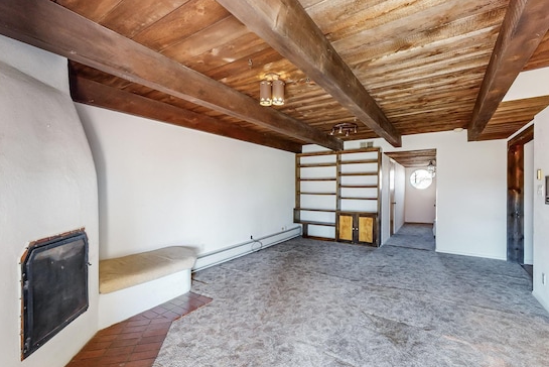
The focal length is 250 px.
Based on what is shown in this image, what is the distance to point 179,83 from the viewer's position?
7.97ft

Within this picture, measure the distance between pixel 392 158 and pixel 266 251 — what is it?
4.57 metres

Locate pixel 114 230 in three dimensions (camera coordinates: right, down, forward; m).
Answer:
(-2.01, 0.59, 3.12)

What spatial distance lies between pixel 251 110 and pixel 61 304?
2.72m

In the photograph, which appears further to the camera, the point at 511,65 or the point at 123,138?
the point at 123,138

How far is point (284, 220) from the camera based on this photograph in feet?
21.5

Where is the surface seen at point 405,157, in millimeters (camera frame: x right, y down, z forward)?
(3729, -723, 6934)

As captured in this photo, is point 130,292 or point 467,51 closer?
point 467,51

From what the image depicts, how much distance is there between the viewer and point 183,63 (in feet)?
7.84

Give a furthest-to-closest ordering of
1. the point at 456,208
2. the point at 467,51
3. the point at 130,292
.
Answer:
the point at 456,208, the point at 130,292, the point at 467,51

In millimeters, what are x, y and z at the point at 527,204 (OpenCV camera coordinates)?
(4468, 367, 4247)

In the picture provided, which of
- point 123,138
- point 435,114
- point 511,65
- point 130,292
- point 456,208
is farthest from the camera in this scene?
point 456,208

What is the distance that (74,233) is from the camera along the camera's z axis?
6.52 ft

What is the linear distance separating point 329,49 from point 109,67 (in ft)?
5.80

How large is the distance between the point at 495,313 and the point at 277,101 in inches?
133

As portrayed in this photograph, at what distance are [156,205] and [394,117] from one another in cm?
409

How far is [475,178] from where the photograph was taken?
4964 mm

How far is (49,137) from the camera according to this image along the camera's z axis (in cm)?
181

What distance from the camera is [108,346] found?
217 cm

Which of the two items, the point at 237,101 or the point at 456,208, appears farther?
the point at 456,208

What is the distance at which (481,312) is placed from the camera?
2.70 m

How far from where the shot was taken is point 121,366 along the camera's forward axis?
6.33 feet

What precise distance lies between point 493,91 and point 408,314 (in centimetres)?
240
